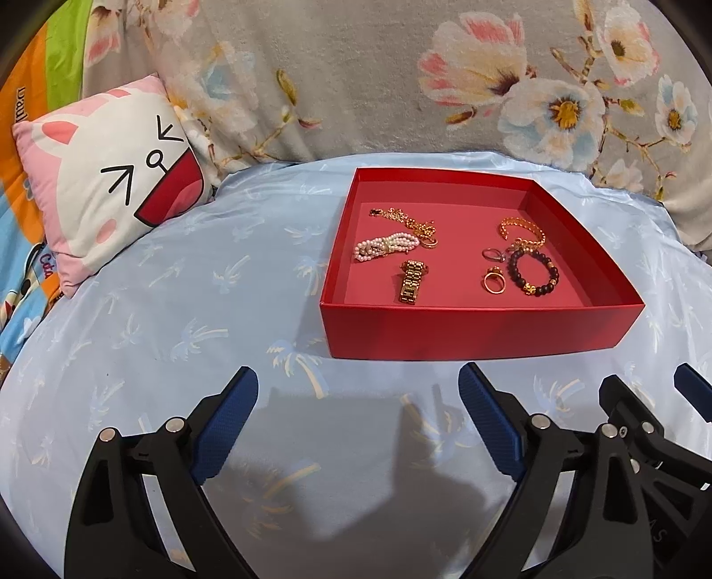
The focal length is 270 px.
1. Camera-to-blue sheet at (177, 311) range, in centimetres? No need to be exact.
approximately 21 centimeters
2. how about the gold watch at (411, 281), is it farther than 10 centimeters from the camera
Return a boolean.
true
3. The gold watch at (411, 281) from the blue sheet at (177, 311), distance, in centimetres? No need to be exact.
approximately 21 centimeters
4. Which would the camera see as farther away: the shallow red box at (481, 327) or the grey floral blanket at (356, 75)?
the grey floral blanket
5. How far from the camera would you say pixel (211, 315) is, in centimetres? No need to be exact.
approximately 21 centimeters
6. Find the distance between pixel (341, 336) and the camera. (Unit: centimetres) No need to be exact.
approximately 16 centimeters
7. What depth does the camera see pixel (425, 342) at, in centimetres? No need to be exact.
approximately 15 centimeters
8. How far off is pixel (290, 378) from whoever took this picture, in centimetres? No need to be exact.
approximately 16 centimeters
